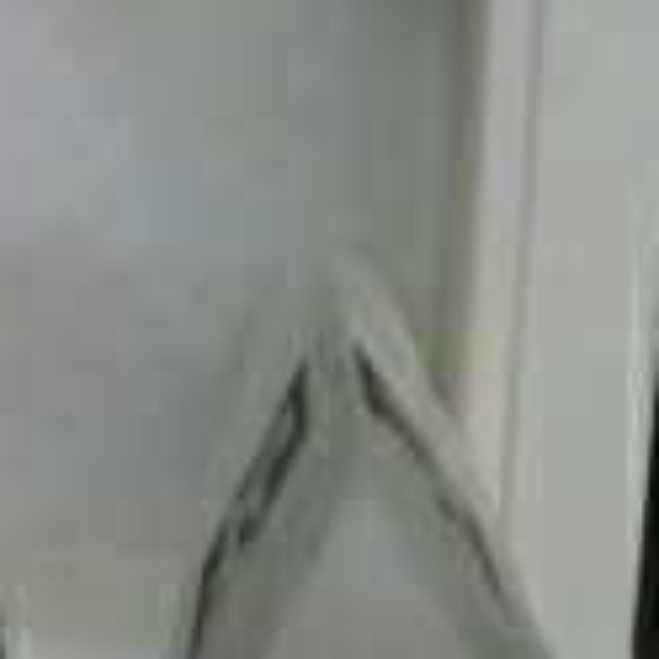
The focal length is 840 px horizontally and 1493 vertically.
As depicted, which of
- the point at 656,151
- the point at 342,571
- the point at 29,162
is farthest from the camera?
the point at 29,162

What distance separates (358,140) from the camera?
0.149 m

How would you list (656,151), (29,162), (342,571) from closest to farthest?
(342,571) < (656,151) < (29,162)

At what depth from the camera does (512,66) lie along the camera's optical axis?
12.4 centimetres

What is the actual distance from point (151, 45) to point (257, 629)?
90 mm

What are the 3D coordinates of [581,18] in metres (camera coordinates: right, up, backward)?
(0.037, 0.026, -0.123)

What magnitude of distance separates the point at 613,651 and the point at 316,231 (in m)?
0.062

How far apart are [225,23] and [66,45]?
0.093ft

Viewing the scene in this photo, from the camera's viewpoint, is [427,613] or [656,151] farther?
[656,151]

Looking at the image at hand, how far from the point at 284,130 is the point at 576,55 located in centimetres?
5.1

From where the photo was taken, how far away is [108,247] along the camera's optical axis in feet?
0.492

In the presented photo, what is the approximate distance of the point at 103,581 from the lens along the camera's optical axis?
14.8 cm

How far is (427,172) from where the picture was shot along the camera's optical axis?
0.150 m

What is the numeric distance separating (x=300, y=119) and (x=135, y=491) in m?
0.049

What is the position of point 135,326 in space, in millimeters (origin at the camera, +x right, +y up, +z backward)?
(-35, 0, -152)

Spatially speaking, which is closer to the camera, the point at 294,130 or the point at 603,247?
the point at 603,247

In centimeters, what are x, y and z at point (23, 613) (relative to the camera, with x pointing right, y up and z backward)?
(-5.0, -2.6, -13.8)

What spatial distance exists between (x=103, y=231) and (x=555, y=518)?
0.082 meters

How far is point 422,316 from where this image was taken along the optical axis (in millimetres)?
153

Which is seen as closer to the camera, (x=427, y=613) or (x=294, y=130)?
(x=427, y=613)

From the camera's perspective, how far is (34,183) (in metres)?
0.148

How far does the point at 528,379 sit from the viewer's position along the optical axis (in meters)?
0.130

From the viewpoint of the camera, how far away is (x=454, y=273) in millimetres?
141
